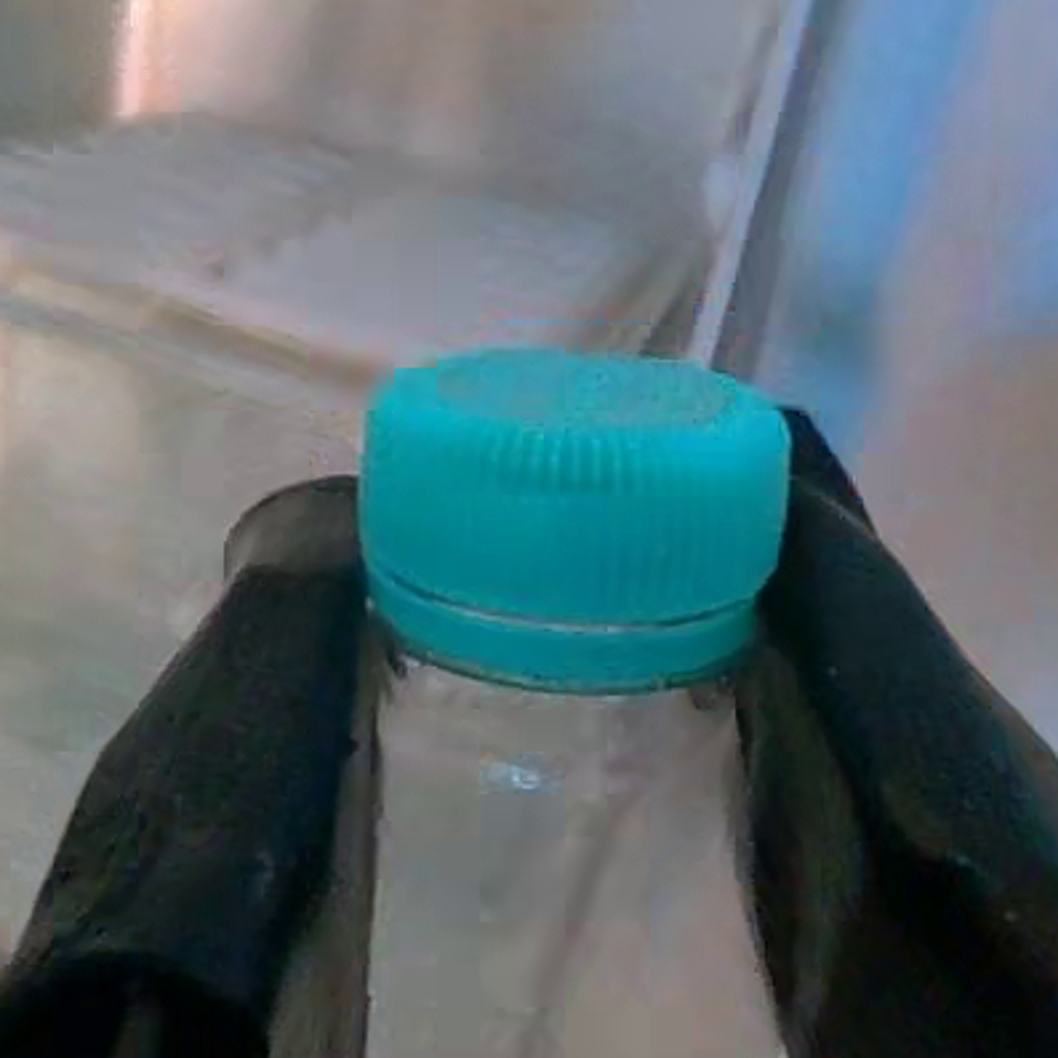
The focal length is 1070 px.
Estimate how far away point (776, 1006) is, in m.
0.069
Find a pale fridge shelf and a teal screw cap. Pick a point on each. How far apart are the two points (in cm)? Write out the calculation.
Pale fridge shelf: at (211, 241), depth ≈ 34.1 cm
Teal screw cap: at (566, 616), depth ≈ 6.8 cm
Offset in the image plane ≈ 11.6 cm
Depth offset = 34.1 - 6.8 = 27.3 cm
Distance = sqrt(offset in the image plane^2 + depth offset^2) = sqrt(11.6^2 + 27.3^2) = 29.7 cm
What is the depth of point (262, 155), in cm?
45.4
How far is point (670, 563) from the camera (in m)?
0.068
